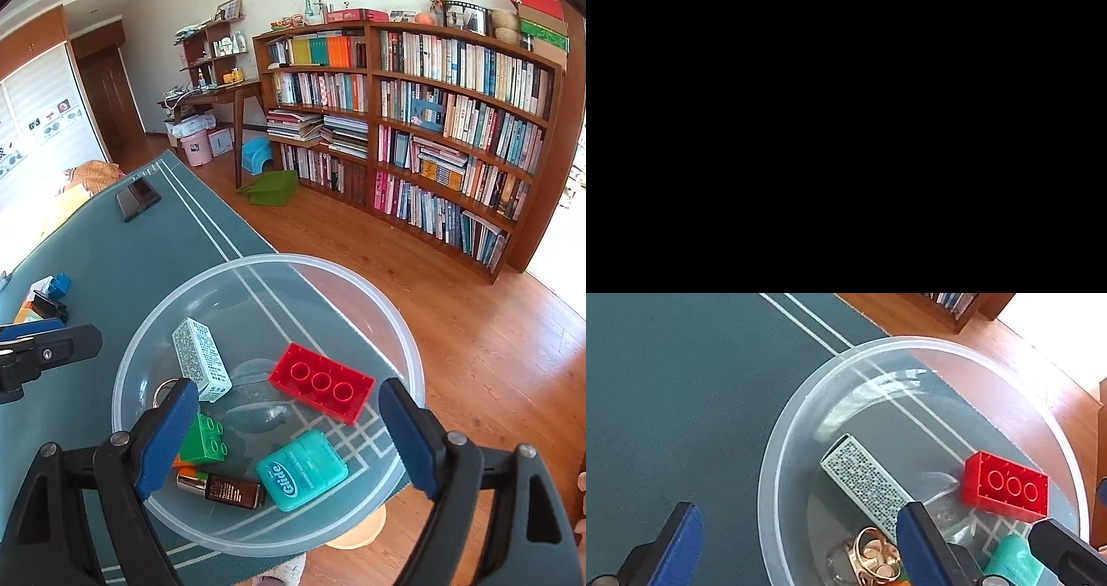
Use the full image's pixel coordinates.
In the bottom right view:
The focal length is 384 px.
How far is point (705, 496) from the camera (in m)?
0.205
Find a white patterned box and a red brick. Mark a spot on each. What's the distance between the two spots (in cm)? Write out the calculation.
White patterned box: pixel (862, 485), depth ≈ 19.9 cm
Red brick: pixel (1006, 492), depth ≈ 21.5 cm
Offset in the image plane ≈ 10.0 cm
Depth offset = 21.5 - 19.9 = 1.6 cm
Total distance = √(offset in the image plane² + depth offset²) = √(10.0² + 1.6²) = 10.1 cm
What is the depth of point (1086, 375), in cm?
156.2
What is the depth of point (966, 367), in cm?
25.2
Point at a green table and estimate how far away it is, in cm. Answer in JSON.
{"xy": [604, 345], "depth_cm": 23.8}
